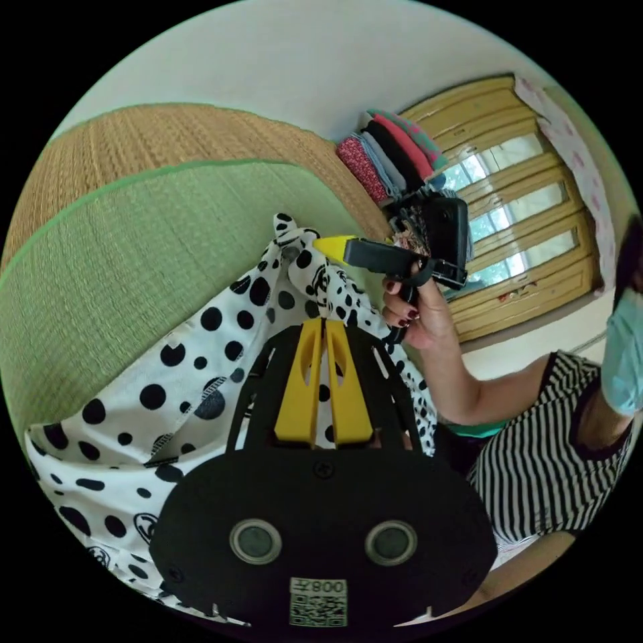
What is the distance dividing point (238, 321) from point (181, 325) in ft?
0.155

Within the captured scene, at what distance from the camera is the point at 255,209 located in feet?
0.700

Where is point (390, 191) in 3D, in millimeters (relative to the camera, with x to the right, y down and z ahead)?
(286, -588, 657)

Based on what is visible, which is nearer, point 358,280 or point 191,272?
point 191,272

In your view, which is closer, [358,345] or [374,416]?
[374,416]

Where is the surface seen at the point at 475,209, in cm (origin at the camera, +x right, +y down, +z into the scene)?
(95.0, -73.3, 80.0)

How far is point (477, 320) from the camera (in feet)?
3.988

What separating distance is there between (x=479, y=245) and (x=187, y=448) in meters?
1.533

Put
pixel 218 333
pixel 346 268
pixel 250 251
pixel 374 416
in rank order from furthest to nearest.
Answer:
pixel 346 268 > pixel 250 251 > pixel 218 333 > pixel 374 416

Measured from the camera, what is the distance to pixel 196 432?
101 mm

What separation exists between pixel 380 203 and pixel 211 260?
803mm

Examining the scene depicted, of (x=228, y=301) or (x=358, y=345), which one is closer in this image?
(x=358, y=345)

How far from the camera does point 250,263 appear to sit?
188mm

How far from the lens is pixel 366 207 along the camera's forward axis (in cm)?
58.5

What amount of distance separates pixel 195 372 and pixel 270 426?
3.58 inches

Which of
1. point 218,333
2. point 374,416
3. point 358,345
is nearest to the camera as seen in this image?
point 374,416

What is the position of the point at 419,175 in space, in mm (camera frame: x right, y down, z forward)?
(429, -682, 611)

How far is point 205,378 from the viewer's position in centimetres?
12.0

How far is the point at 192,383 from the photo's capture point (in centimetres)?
11.2

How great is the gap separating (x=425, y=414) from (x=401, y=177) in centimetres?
90.4

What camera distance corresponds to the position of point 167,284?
4.72 inches

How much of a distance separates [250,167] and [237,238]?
174 millimetres

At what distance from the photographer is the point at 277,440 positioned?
0.062 metres
